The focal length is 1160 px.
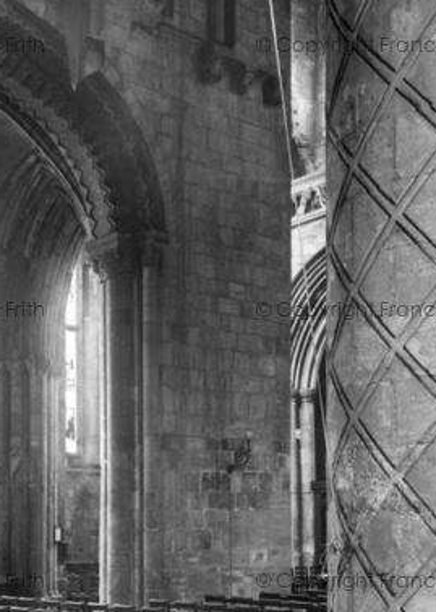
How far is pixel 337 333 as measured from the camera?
523 centimetres

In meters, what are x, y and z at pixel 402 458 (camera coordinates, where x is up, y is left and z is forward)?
(-0.63, -0.76, 4.85)

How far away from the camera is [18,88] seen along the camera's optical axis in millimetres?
16375

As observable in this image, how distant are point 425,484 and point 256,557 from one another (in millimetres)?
13119

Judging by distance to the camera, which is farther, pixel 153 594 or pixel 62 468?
pixel 62 468

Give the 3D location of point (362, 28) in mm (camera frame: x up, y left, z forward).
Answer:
(1207, -626, 5123)

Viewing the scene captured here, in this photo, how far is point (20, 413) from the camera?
2391cm

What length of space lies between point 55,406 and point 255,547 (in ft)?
26.7

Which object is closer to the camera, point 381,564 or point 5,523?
point 381,564

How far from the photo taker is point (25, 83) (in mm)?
16257

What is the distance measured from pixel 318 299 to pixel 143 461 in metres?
11.5

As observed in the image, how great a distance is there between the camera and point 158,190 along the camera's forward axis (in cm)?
1681

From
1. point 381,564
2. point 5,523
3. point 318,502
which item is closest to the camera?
point 381,564

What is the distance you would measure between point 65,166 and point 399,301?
1305 centimetres

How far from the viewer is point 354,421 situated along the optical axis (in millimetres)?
5052

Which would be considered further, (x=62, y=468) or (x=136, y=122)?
(x=62, y=468)

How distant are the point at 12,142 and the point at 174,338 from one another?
8201 mm

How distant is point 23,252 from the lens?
24091mm

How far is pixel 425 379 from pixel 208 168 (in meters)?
13.0

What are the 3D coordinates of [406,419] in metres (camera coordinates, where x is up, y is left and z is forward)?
(-0.47, -0.77, 4.86)

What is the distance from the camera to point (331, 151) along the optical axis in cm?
537

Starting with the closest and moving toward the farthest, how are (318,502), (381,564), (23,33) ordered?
(381,564), (23,33), (318,502)

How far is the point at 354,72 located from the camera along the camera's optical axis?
518cm
